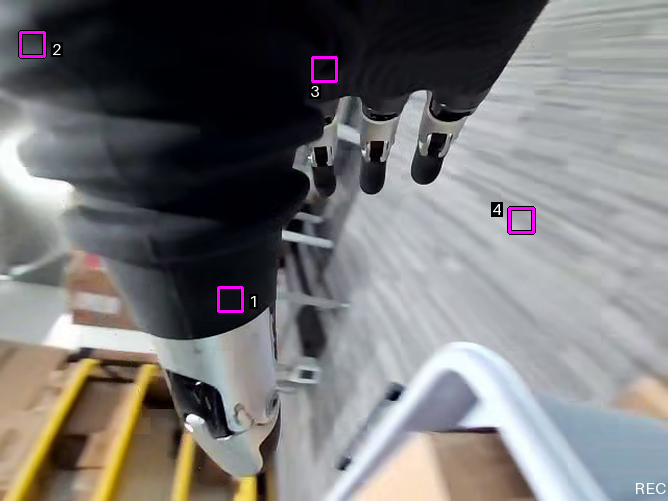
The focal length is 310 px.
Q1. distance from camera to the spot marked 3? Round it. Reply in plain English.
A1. The depth is 5 centimetres.

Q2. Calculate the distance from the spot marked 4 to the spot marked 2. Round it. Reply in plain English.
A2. It comes to 91 centimetres.

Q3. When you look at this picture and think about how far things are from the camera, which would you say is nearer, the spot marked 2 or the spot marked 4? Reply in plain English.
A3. The spot marked 2.

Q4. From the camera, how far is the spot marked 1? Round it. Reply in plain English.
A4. Close to 7 centimetres.

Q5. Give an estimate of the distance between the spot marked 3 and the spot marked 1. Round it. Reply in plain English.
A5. About 5 centimetres apart.

